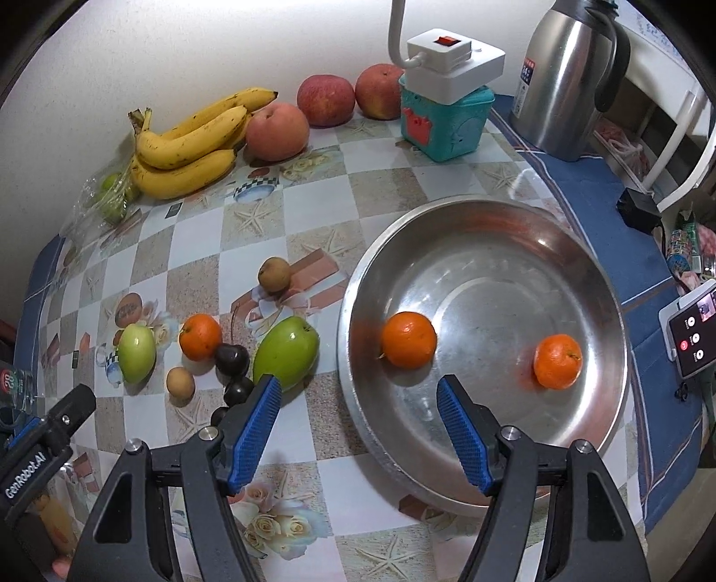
When point column 373, row 186 and point column 447, row 476 are compared by distance to the camera, the closer is point column 447, row 476.
Comparing how far point column 403, row 537 and point column 524, row 312 are from the camera, the farther is point column 524, row 312.
The z-distance from the camera to point column 507, row 293 is 20.0 centimeters.
Point column 284, row 263 lies at roughly 20.4 centimeters from the camera.
In camera coordinates, point column 198, row 218 has a depth of 25.4 centimeters.
